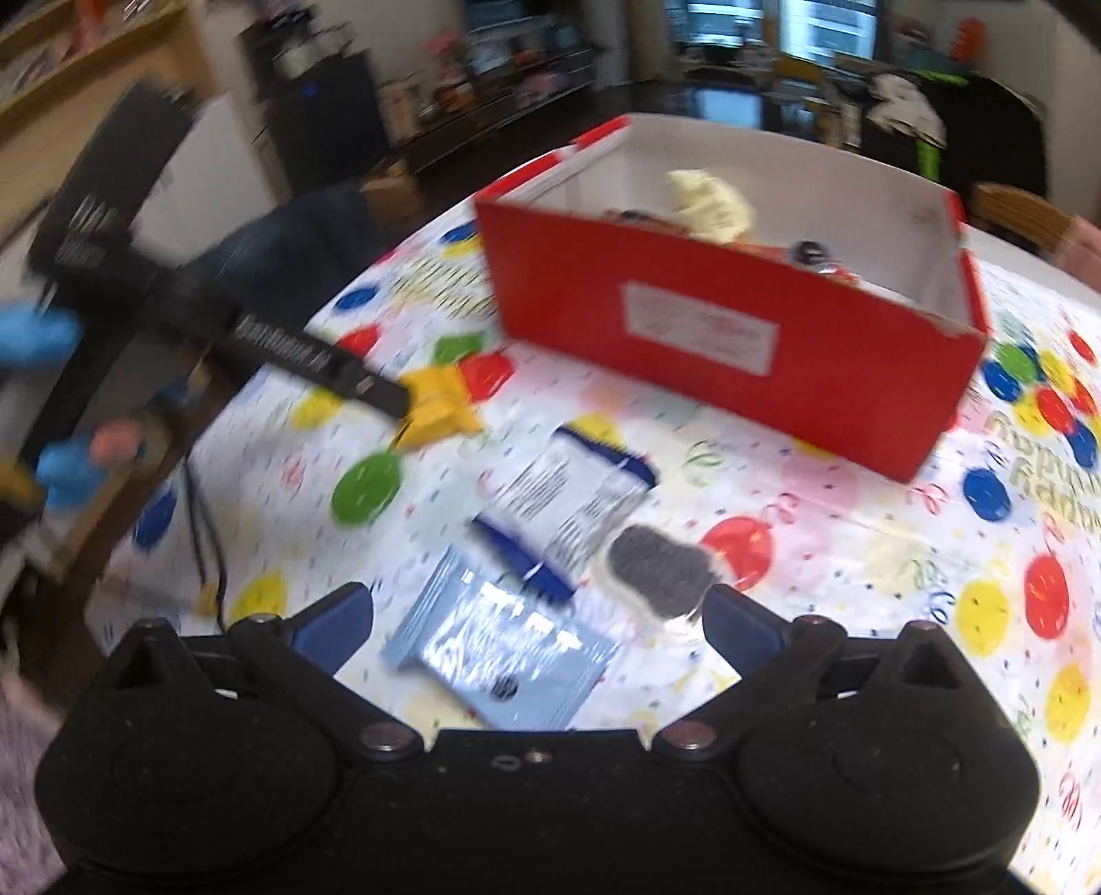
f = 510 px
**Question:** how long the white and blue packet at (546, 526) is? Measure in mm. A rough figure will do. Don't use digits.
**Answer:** Seventy-nine millimetres.

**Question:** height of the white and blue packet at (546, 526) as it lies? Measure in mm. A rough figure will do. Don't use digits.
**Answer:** Eighteen millimetres.

